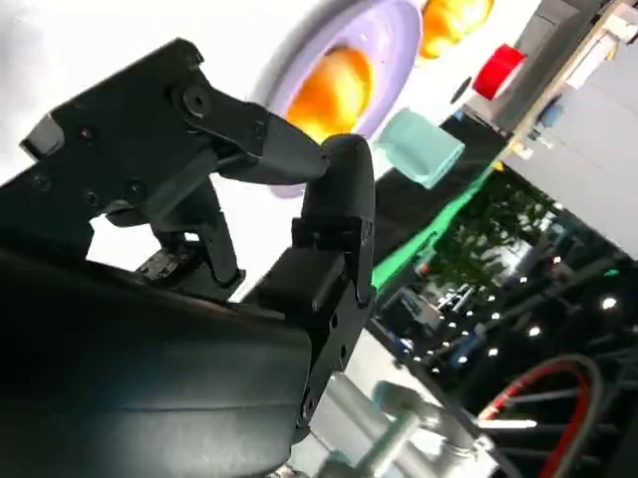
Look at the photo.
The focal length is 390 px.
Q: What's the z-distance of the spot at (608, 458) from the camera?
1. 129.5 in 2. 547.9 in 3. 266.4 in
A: 1.
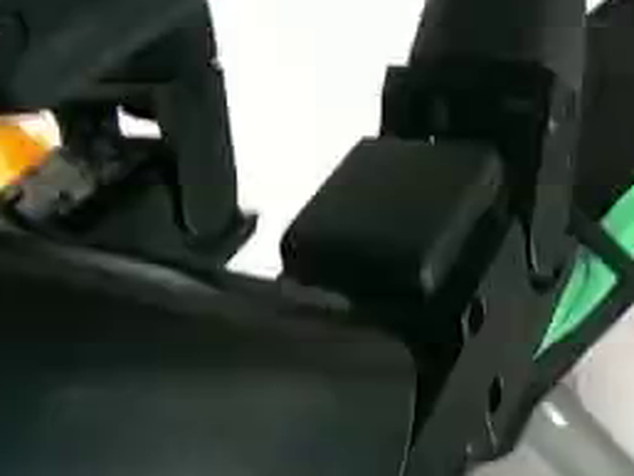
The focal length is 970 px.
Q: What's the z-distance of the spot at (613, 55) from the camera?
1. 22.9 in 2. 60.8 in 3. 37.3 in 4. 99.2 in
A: 3.
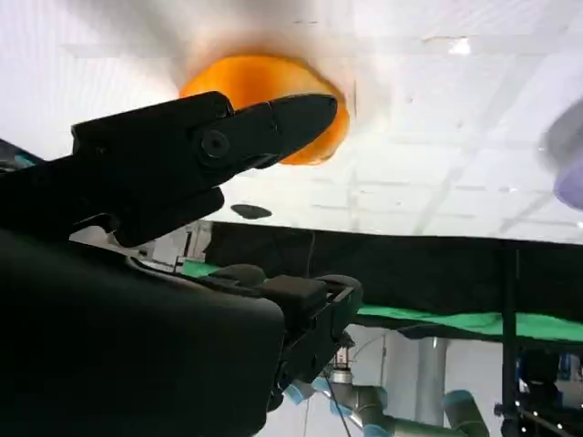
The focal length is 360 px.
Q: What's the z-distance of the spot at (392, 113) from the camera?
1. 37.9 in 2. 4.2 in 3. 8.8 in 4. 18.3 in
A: 3.
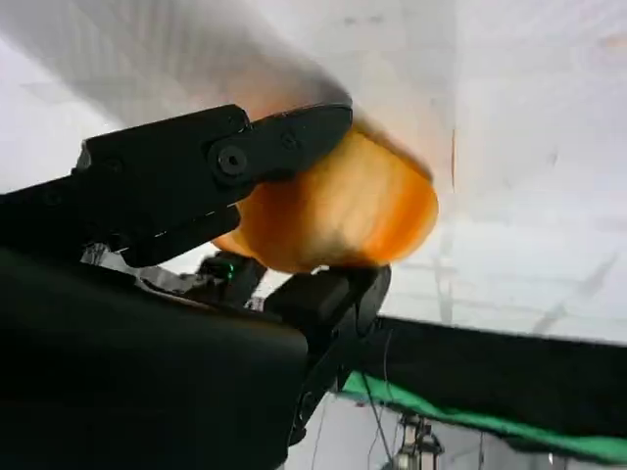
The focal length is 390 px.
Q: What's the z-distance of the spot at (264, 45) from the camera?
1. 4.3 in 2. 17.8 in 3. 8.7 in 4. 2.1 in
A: 1.
